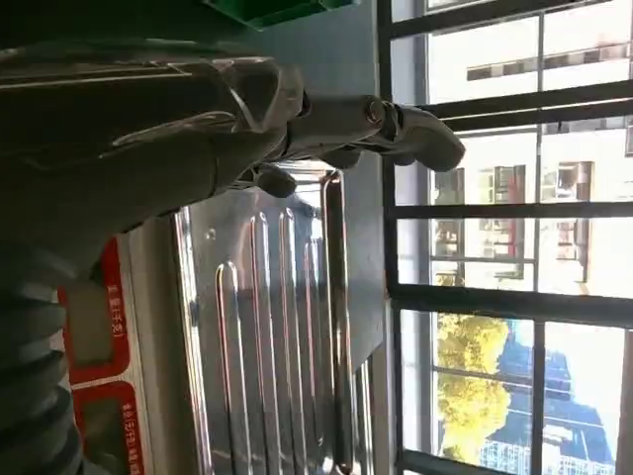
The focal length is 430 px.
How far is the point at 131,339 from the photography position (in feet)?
0.628

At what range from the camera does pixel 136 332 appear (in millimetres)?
193

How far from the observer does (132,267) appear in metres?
0.190

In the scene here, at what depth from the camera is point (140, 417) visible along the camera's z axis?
0.645 feet

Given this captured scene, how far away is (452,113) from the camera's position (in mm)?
2131

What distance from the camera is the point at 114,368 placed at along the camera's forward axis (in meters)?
0.188

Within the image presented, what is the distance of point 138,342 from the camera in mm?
194

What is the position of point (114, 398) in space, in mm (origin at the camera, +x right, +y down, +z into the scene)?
(-91, 73, 188)

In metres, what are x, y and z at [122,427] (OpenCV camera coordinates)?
(-0.090, 0.088, 0.192)

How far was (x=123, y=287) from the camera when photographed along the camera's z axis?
18.8 cm

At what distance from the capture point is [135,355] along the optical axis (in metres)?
0.193
